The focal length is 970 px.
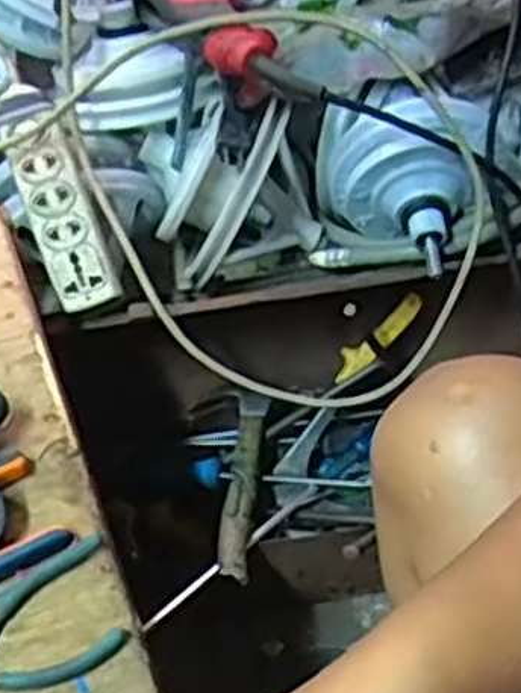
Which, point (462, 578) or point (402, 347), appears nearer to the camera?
point (462, 578)

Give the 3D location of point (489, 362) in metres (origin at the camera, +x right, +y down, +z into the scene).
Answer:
(0.109, 0.007, 0.455)

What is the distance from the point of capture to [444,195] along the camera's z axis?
799 mm

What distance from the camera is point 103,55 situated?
847 millimetres

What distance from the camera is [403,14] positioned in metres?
0.775

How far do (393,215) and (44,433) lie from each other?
0.360 meters

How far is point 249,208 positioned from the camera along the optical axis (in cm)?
80.8

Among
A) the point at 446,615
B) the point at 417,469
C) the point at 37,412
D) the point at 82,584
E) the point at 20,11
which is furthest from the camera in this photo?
the point at 20,11

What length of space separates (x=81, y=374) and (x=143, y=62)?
256 millimetres

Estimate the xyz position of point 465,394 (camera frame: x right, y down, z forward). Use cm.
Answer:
(9.3, 2.1, 43.7)

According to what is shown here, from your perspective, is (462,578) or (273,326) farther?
(273,326)

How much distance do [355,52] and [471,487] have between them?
0.487 metres

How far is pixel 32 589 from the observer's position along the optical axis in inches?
21.55

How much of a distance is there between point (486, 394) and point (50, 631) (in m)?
0.280

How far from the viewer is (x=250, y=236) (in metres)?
0.908

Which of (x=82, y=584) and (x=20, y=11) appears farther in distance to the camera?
(x=20, y=11)

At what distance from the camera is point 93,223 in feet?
2.501

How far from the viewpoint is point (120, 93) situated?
83.4cm

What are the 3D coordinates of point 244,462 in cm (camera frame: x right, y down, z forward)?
(-1.3, 9.8, 81.6)

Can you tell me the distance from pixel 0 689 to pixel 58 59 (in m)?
0.516

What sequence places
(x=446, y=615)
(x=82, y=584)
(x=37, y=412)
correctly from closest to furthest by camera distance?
(x=446, y=615)
(x=82, y=584)
(x=37, y=412)

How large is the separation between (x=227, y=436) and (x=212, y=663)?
0.668 feet

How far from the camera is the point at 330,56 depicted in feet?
2.673
